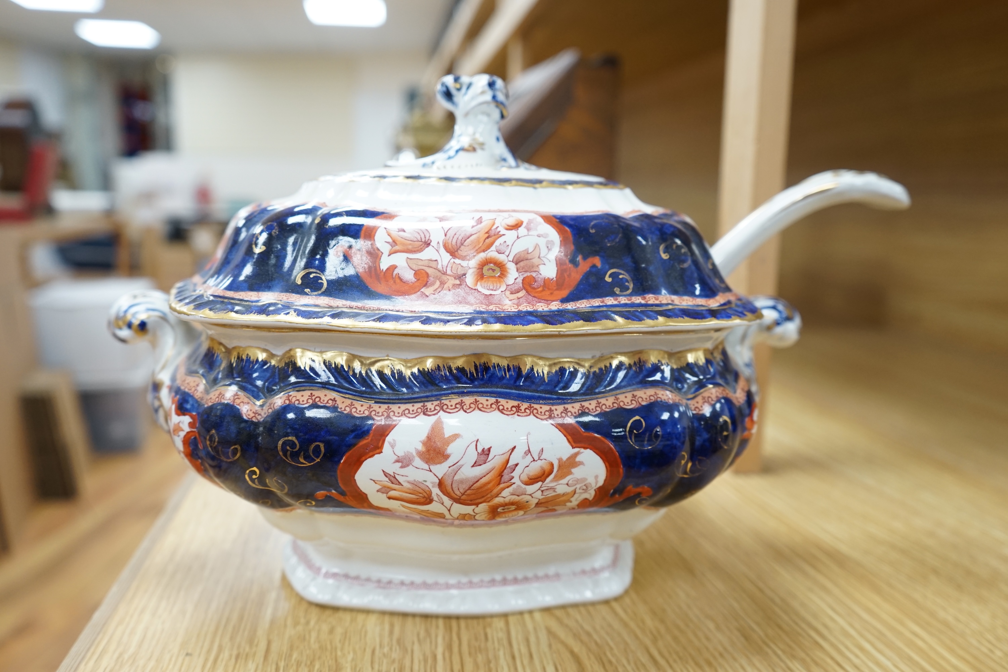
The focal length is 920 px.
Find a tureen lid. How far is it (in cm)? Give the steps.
Position in the image: (462, 248)
Edge pixels: (179, 284), (708, 252)
Size in the image = sqrt((708 - 179)**2 + (284 - 252)**2) = 530 px
True size ~ 27.2 cm
Depth = focal length * true size / size in the image = 920 * 27.2 / 530 = 47.2 cm
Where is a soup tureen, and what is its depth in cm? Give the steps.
Position in the image: (469, 371)
Edge pixels: (154, 407), (904, 202)
Size in the image = sqrt((904 - 154)**2 + (407 - 202)**2) = 778 px
True size ~ 40.0 cm
Depth = focal length * true size / size in the image = 920 * 40.0 / 778 = 47.3 cm
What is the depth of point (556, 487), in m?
0.465
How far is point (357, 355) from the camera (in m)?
0.460
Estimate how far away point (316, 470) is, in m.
0.463
